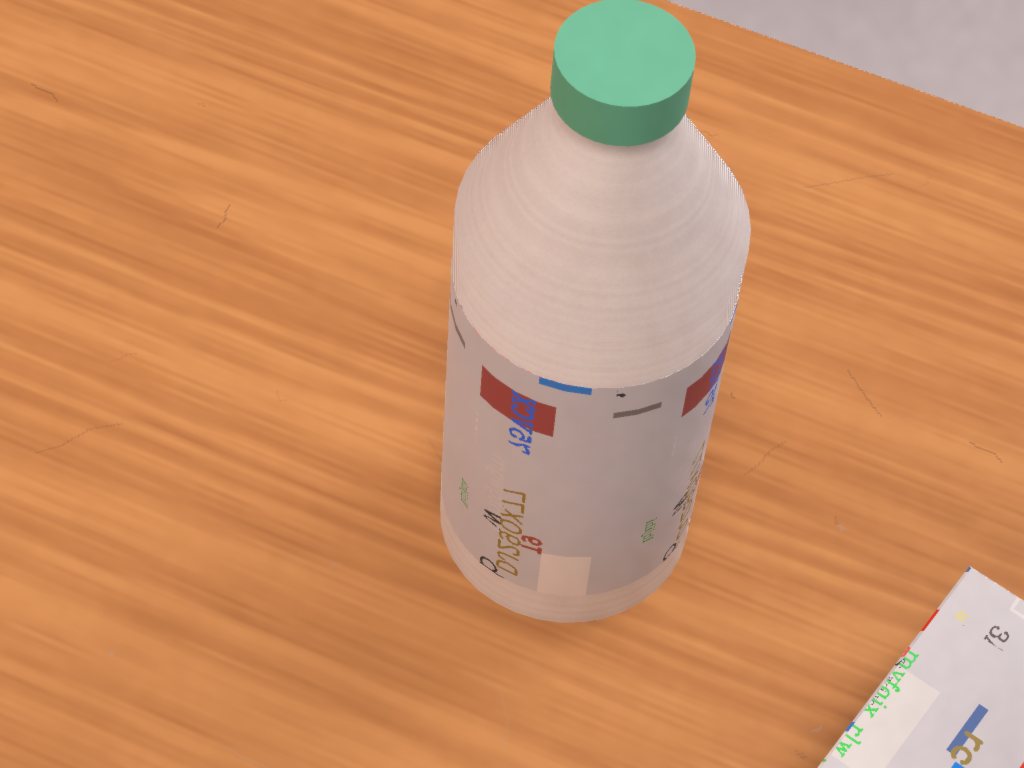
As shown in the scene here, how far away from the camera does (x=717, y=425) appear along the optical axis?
2.277ft

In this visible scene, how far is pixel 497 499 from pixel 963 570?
0.140m

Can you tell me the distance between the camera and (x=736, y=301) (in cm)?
57.5

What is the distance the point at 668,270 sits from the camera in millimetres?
542

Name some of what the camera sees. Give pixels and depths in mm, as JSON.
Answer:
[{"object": "bottle", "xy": [589, 325], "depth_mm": 545}]

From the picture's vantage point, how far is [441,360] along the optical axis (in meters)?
0.702

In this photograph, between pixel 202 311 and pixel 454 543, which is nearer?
pixel 454 543

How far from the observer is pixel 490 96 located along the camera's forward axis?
757mm

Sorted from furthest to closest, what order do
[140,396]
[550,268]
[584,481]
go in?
1. [140,396]
2. [584,481]
3. [550,268]

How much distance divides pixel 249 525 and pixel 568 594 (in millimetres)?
91

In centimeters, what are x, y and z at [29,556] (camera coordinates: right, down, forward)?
(-13.0, 4.6, 66.0)

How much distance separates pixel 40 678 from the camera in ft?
2.100

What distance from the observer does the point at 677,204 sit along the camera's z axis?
0.537 meters

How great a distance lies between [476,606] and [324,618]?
41mm

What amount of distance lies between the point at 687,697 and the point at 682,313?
0.139 meters

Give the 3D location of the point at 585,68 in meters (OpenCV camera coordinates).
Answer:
(0.015, -0.066, 0.514)

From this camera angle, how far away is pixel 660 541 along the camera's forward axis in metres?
0.638

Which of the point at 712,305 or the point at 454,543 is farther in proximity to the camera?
the point at 454,543
